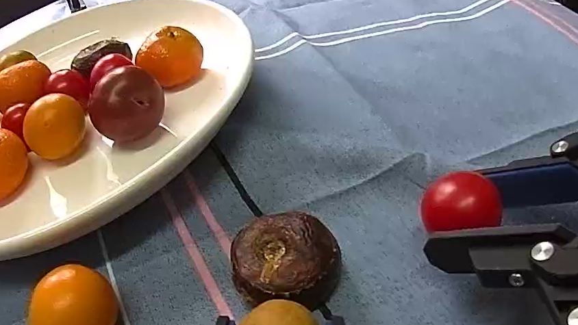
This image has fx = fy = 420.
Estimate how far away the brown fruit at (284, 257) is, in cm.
15.5
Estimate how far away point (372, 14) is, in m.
0.314
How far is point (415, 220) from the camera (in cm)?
17.8
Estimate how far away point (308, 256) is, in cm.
14.8
